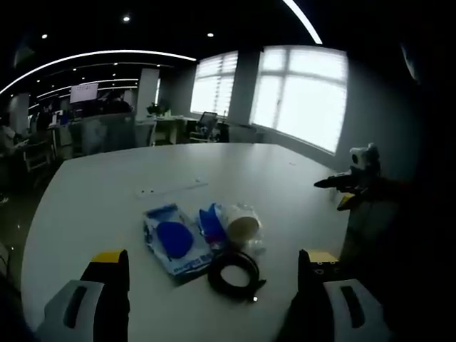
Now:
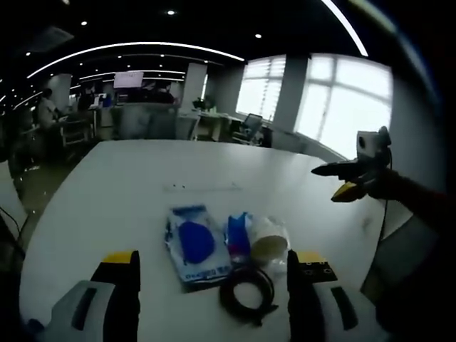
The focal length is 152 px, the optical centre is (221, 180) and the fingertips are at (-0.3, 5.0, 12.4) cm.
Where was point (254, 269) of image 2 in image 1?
[234, 252]
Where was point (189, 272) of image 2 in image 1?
[176, 266]
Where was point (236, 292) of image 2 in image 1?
[223, 275]
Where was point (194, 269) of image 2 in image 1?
[180, 262]
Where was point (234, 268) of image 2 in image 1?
[215, 255]
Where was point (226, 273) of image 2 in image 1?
[209, 260]
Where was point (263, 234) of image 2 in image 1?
[233, 218]
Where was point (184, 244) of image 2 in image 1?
[164, 242]
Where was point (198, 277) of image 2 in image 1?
[185, 268]
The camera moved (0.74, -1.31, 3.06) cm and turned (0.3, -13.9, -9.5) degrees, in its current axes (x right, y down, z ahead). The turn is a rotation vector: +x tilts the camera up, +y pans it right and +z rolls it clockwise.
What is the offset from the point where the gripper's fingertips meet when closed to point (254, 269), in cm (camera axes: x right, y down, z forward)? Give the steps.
Same point in image 1: (234, 252)
Lens distortion: too large to triangulate
Depth by eye ≈ 27.1 cm
Right of the camera ≈ 6.7 cm
Down from the camera ≈ 18.6 cm
Offset = (right, down, depth) − fingertips = (6.7, 18.6, 27.1) − (-0.3, 5.0, 12.4) = (7.0, 13.6, 14.7) cm
Is that point where the fingertips would close? no
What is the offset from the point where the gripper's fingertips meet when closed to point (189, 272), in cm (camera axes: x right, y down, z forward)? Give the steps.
Same point in image 1: (176, 266)
Lens distortion: too large to triangulate
Depth by eye ≈ 24.9 cm
Right of the camera ≈ -6.3 cm
Down from the camera ≈ 17.8 cm
Offset = (right, down, depth) − fingertips = (-6.3, 17.8, 24.9) − (-0.3, 5.0, 12.4) = (-6.0, 12.8, 12.5) cm
Is that point where the fingertips would close? no
